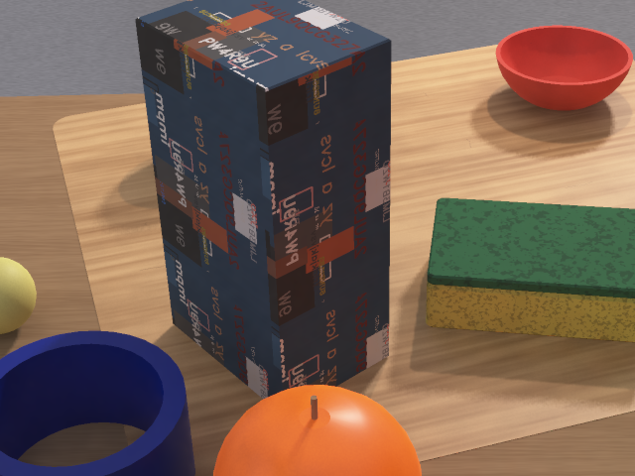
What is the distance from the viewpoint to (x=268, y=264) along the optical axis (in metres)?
0.512

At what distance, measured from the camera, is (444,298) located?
0.597 metres

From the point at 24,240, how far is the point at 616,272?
1.089 ft

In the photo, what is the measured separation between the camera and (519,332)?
1.974 feet

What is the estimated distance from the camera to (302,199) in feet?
1.644

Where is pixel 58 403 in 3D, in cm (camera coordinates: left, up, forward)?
(12.0, -7.6, 54.6)

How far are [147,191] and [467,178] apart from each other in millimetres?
196

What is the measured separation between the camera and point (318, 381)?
56.4 cm

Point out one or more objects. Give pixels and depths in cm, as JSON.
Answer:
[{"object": "sponge", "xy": [543, 270], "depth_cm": 59.1}, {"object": "box", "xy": [272, 184], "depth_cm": 48.6}, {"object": "bowl", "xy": [563, 64], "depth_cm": 82.8}]

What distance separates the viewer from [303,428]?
0.444 meters

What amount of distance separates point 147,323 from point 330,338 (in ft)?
0.376

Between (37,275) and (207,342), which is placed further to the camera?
(37,275)

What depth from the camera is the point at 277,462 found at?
0.437 metres

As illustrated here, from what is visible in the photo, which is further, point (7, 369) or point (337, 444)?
point (7, 369)

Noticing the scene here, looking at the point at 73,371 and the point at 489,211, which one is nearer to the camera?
the point at 73,371

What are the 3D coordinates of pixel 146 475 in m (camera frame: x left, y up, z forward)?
(0.069, -0.096, 0.479)

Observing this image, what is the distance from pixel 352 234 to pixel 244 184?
0.196 feet

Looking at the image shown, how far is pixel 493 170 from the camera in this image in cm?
73.5
